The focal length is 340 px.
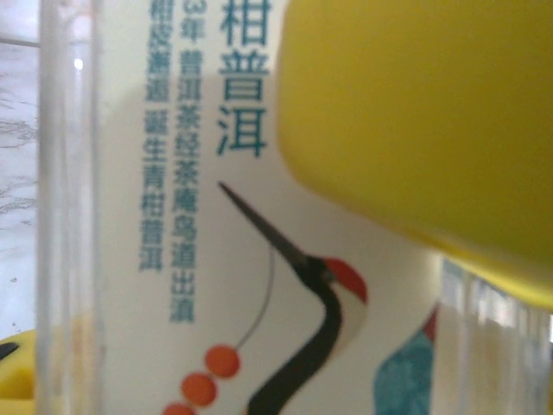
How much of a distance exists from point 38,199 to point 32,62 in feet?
0.758

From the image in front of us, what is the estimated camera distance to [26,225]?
0.940 feet

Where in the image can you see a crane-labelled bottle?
[198,259]

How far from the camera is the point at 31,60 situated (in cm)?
41.8

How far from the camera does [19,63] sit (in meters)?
0.402

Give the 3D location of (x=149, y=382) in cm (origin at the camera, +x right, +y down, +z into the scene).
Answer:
(-2.0, 2.8, 5.4)

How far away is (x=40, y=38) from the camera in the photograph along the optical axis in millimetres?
444

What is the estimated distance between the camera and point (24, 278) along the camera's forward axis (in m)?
0.260

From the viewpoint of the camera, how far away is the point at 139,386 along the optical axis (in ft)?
0.175

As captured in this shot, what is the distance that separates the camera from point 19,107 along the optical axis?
36.2cm

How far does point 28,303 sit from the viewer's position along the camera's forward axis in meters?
0.251

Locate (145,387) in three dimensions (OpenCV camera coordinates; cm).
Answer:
(-2.1, 2.9, 5.4)
